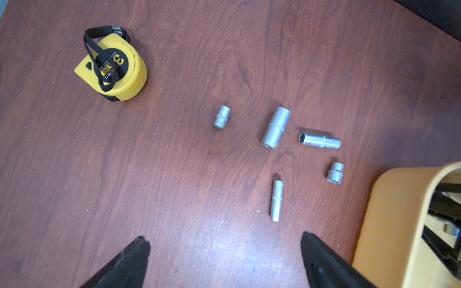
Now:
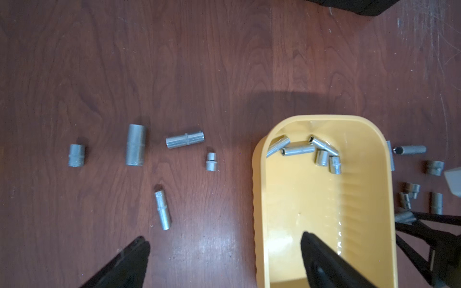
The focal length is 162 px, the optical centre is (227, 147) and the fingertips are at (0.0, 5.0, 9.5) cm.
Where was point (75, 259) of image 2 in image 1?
[185, 213]
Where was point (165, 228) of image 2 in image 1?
[273, 219]
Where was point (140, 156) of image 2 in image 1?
[278, 140]
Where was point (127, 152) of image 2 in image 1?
[269, 132]
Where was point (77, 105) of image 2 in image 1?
[233, 72]
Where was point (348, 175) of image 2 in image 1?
out of view
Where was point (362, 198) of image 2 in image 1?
out of view
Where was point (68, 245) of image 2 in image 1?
[184, 197]
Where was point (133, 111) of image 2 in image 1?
[277, 96]
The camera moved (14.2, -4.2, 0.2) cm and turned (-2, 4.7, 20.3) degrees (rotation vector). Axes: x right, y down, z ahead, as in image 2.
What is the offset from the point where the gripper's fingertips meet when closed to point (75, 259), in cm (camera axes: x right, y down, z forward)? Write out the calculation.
Same point in image 1: (185, 213)
Lens distortion: small
Corrected for the turn = (185, 213) rotated by (2, -4.7, -20.3) degrees = (196, 221)
Disparity in x = 196 - 75 = 121 px
Pixels from centre = 196 - 227 = -31 px
Depth = (focal length × move right - pixels from centre × move ahead) / disparity = (162 × 14.2 - (-31) × 0.2) / 121 = (2300.4 - (-6.2)) / 121 = 2306.6 / 121 = 19.1 cm
Right of the camera ≈ -18.0 cm
Down from the camera ≈ 12.4 cm
Offset = (right, down, depth) - fingertips = (-18.0, 12.4, 19.1) - (0.0, 5.0, 9.5) = (-18.0, 7.4, 9.6) cm
Between the fingers? no
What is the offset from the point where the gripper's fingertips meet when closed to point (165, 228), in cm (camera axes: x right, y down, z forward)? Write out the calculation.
Same point in image 1: (273, 219)
Lens distortion: small
Corrected for the turn = (273, 219) rotated by (2, -4.7, -20.3) degrees = (279, 193)
Disparity in x = 279 - 165 = 114 px
Pixels from centre = 279 - 227 = 52 px
Depth = (focal length × move right - pixels from centre × move ahead) / disparity = (162 × 14.2 - 52 × 0.2) / 114 = (2300.4 - 10.4) / 114 = 2290 / 114 = 20.1 cm
Right of the camera ≈ -7.7 cm
Down from the camera ≈ 9.5 cm
Offset = (right, down, depth) - fingertips = (-7.7, 9.5, 20.1) - (0.0, 5.0, 9.5) = (-7.7, 4.5, 10.6) cm
Between the fingers? no
